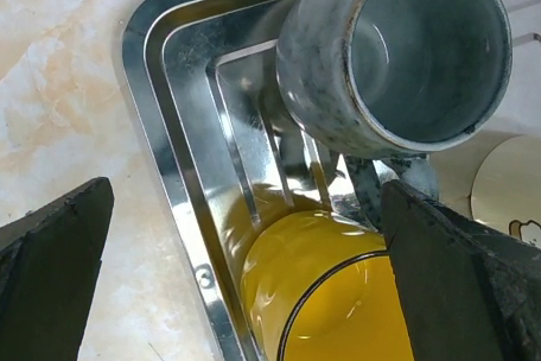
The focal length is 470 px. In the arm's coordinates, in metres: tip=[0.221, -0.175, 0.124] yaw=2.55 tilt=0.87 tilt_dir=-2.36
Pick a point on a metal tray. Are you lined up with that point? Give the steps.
Metal tray: pixel (146, 73)
Spot straight below the gripper: (204, 162)
Gap right in the image ≈ -0.030 m
Gap up in the image ≈ 0.047 m
Image right, in the arm's axes = (cos(yaw), sin(yaw)) = (cos(2.55), sin(2.55)) = (-0.830, 0.558)
Image up, in the arm's axes = (-sin(yaw), cos(yaw)) = (-0.558, -0.830)
Move = gap right × image right + gap up × image up = -0.030 × (-0.830, 0.558) + 0.047 × (-0.558, -0.830) = (-0.001, -0.056) m
Goal = tip + move = (0.221, -0.175) + (-0.001, -0.056) = (0.220, -0.231) m
Distance to move = √((-0.001)² + (-0.056)²) = 0.056 m
Lined up (within 0.02 m)? 0.056 ≥ 0.02, so no
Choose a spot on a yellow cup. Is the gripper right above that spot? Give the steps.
Yellow cup: pixel (332, 322)
Spot straight below the gripper: (204, 162)
Gap right in the image ≈ 0.076 m
Gap up in the image ≈ -0.096 m
Image right, in the arm's axes = (cos(yaw), sin(yaw)) = (cos(2.55), sin(2.55)) = (-0.830, 0.558)
Image up, in the arm's axes = (-sin(yaw), cos(yaw)) = (-0.558, -0.830)
Move = gap right × image right + gap up × image up = 0.076 × (-0.830, 0.558) + (-0.096) × (-0.558, -0.830) = (-0.010, 0.122) m
Goal = tip + move = (0.221, -0.175) + (-0.010, 0.122) = (0.211, -0.053) m
Distance to move = √((-0.010)² + 0.122²) = 0.122 m
Lined up (within 0.02 m)? 0.122 ≥ 0.02, so no
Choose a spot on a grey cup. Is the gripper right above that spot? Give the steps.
Grey cup: pixel (390, 49)
Spot straight below the gripper: (204, 162)
Gap right in the image ≈ 0.104 m
Gap up in the image ≈ 0.062 m
Image right, in the arm's axes = (cos(yaw), sin(yaw)) = (cos(2.55), sin(2.55)) = (-0.830, 0.558)
Image up, in the arm's axes = (-sin(yaw), cos(yaw)) = (-0.558, -0.830)
Move = gap right × image right + gap up × image up = 0.104 × (-0.830, 0.558) + 0.062 × (-0.558, -0.830) = (-0.121, 0.007) m
Goal = tip + move = (0.221, -0.175) + (-0.121, 0.007) = (0.100, -0.168) m
Distance to move = √((-0.121)² + 0.007²) = 0.121 m
Lined up (within 0.02 m)? 0.121 ≥ 0.02, so no
